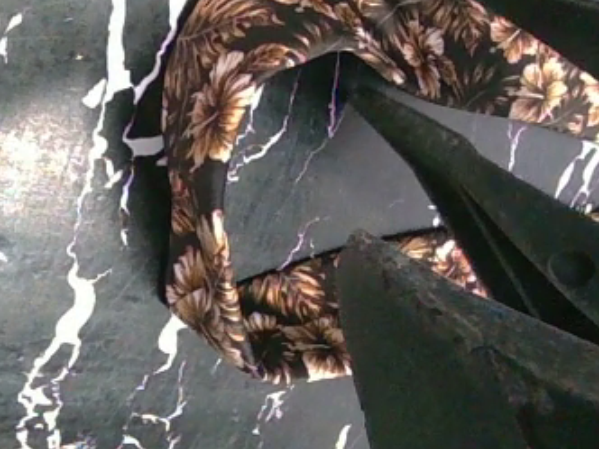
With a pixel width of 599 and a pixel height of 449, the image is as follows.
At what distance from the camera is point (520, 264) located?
0.655ft

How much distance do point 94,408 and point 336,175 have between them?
99 millimetres

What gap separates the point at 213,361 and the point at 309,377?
37 millimetres

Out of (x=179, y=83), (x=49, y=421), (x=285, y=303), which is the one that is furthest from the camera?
(x=285, y=303)

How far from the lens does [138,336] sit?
21.9 cm

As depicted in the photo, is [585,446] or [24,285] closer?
[585,446]

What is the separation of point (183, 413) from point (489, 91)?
13.9 centimetres

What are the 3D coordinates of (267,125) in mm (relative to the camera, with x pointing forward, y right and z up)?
(218, -9, 28)

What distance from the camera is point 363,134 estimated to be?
0.799 ft

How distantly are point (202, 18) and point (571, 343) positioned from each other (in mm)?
115

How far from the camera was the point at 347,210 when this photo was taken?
9.97 inches

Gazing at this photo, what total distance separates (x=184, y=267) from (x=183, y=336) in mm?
37

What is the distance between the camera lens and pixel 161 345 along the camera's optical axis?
0.226m

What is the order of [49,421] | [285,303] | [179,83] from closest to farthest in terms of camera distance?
[179,83], [49,421], [285,303]

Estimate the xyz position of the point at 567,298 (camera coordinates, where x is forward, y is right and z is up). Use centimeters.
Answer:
(17.9, 5.5, -1.5)

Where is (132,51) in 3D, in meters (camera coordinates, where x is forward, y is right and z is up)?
(0.182, -0.040, 0.042)

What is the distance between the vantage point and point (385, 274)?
0.128 metres

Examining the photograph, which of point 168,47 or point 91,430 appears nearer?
point 168,47

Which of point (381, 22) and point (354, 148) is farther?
point (354, 148)

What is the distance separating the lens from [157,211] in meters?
0.206

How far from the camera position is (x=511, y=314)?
0.110m

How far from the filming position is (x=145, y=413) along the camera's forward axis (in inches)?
9.16
